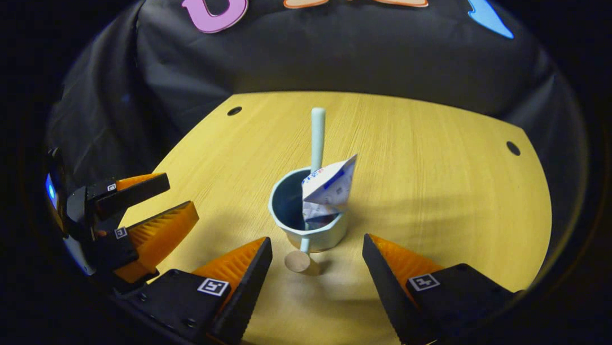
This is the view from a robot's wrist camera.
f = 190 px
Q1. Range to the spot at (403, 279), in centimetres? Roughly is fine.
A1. Somewhere near 8 cm.

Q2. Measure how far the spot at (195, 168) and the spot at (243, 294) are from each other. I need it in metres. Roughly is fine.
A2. 0.49 m or so.

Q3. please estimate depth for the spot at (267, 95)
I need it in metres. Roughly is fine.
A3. It's 0.57 m away.

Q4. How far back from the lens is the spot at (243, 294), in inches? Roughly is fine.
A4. Approximately 3 in.

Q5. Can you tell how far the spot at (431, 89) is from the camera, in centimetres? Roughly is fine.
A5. Estimated at 37 cm.

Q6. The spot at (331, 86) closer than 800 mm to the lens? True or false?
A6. True.

